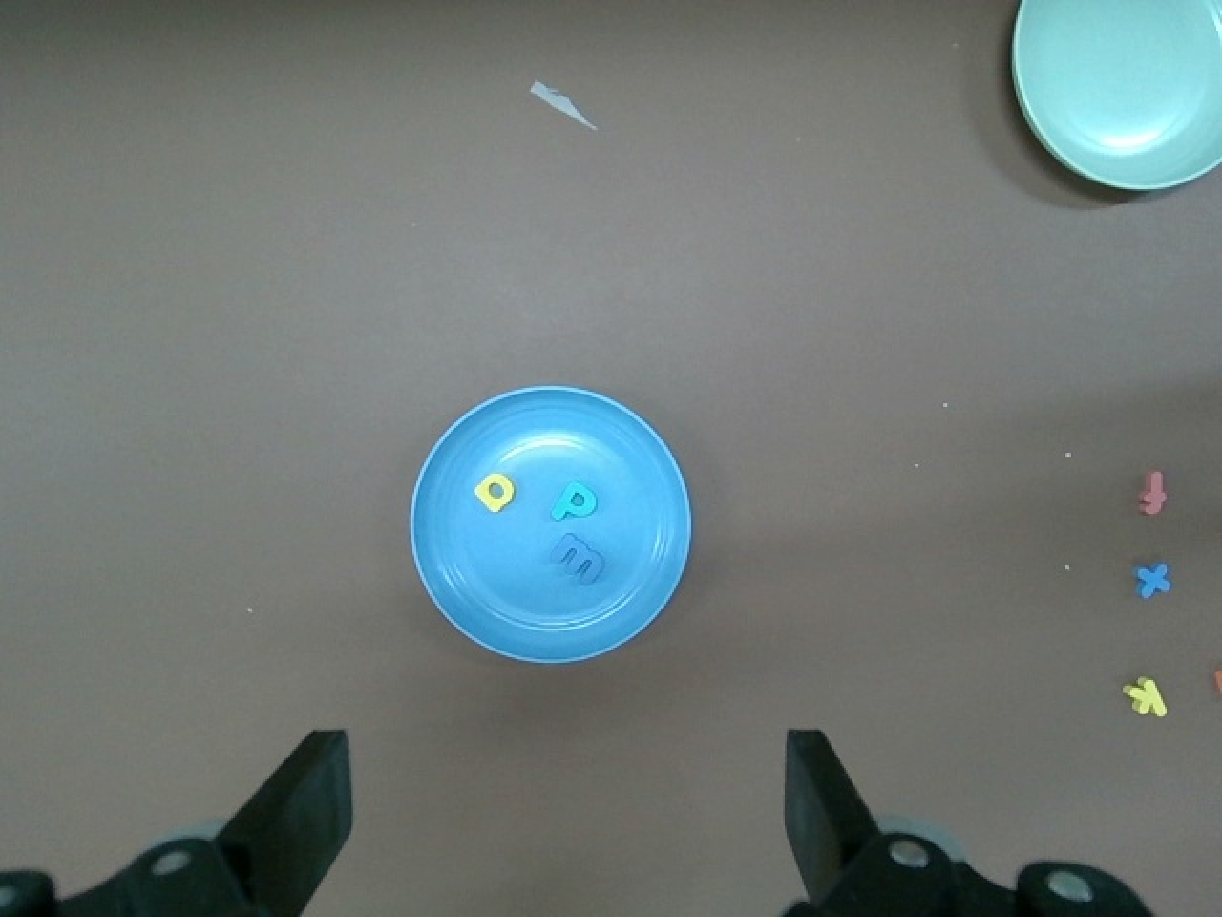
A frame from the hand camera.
Query: Can I get the width of the blue plate located at (548, 505)? Round it.
Result: 20 centimeters
Query: What's the depth of the blue plate located at (548, 505) in this frame? Round it.
Result: 54 centimeters
